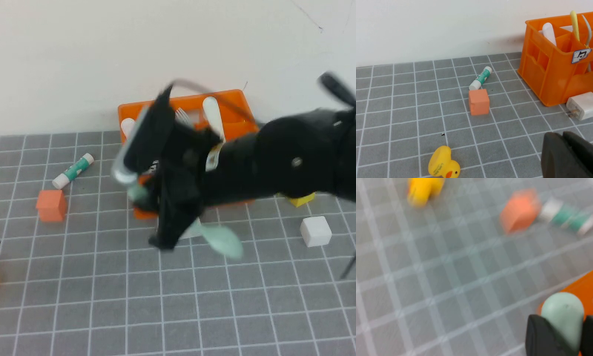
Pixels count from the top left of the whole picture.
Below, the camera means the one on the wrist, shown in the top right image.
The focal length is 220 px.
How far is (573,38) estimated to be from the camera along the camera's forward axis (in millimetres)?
463

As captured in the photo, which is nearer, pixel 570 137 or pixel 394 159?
pixel 570 137

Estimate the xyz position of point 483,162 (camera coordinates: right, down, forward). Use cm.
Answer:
(1.8, 12.2, 38.8)

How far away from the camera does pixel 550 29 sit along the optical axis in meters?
0.43

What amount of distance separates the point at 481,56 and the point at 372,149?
37.6cm

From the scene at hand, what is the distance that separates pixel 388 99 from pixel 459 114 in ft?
0.55

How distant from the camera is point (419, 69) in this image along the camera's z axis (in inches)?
23.53

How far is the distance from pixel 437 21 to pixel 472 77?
0.541 ft

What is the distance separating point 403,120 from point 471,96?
147mm

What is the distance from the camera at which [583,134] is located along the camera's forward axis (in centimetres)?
43.4

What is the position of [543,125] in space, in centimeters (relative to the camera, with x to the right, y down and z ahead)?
(14.2, 6.8, 45.1)

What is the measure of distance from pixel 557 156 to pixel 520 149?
0.34m

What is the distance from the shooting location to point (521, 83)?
55.5 centimetres

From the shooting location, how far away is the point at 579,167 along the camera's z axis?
7.7 cm

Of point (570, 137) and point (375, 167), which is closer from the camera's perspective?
point (570, 137)

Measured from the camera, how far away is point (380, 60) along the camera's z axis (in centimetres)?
60.7

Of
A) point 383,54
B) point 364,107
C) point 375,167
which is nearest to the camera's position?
point 375,167

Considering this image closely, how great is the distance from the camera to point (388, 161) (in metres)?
0.39

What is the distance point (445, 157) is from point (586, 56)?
0.31 m

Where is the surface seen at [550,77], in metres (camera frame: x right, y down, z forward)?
(0.152, -0.030, 0.446)

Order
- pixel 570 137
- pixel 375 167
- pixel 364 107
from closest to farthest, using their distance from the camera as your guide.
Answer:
pixel 570 137, pixel 375 167, pixel 364 107

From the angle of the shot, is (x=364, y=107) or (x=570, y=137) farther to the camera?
(x=364, y=107)

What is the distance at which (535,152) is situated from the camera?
403 mm
